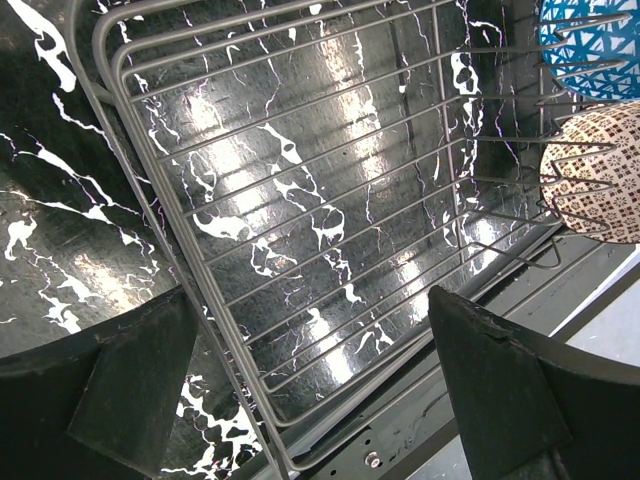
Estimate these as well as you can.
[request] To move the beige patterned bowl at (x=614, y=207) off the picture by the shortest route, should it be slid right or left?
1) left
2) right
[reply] 2)
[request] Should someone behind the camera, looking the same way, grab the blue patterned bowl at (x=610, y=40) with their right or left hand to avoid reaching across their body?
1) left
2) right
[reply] 2)
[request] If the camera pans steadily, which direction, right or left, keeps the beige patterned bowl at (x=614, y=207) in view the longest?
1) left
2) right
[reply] 2)
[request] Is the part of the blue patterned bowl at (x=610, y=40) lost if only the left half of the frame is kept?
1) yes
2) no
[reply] 1)
